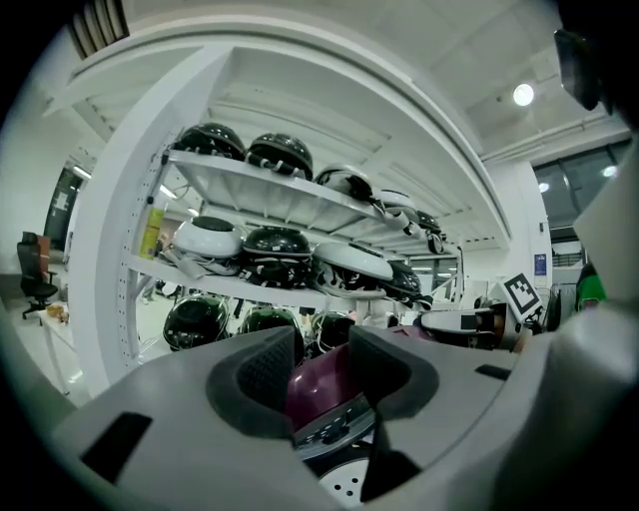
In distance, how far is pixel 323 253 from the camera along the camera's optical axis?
711 millimetres

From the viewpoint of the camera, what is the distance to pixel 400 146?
1.087 meters

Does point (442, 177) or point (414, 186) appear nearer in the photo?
point (442, 177)

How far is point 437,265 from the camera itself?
4195mm

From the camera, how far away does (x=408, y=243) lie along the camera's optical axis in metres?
1.096

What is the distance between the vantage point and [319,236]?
1173 millimetres

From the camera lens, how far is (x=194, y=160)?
405 millimetres

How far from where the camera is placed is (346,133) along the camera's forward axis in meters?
1.264

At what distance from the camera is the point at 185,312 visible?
0.545 metres

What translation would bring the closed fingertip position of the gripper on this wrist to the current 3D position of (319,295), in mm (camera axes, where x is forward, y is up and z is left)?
(438, -106, 12)

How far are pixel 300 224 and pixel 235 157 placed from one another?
0.654m

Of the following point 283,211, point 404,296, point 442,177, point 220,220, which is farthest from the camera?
point 442,177

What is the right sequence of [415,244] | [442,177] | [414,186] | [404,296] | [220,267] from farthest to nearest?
[414,186], [442,177], [415,244], [404,296], [220,267]

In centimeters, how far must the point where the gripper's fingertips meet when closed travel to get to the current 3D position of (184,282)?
53.3

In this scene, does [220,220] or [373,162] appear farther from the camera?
[373,162]

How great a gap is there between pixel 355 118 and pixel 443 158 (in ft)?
2.758

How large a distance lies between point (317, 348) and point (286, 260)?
1.865ft

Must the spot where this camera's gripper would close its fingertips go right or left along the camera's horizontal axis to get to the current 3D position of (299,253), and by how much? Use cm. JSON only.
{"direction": "left", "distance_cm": 9.1}

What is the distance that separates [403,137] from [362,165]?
0.717m

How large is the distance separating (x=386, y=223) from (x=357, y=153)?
4.315 feet

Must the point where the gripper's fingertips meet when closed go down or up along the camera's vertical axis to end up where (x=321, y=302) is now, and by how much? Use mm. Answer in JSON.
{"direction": "down", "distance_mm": 133}

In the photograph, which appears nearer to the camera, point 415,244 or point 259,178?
point 259,178

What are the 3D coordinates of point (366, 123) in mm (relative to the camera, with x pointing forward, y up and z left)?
(944, 1022, -359)

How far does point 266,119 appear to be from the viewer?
115.5 centimetres

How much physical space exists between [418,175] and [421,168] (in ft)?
0.459

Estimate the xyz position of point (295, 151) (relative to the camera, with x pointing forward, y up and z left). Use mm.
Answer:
(501, 384, 98)

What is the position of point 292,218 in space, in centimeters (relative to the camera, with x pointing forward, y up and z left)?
(102.0, 24.3, 20.1)
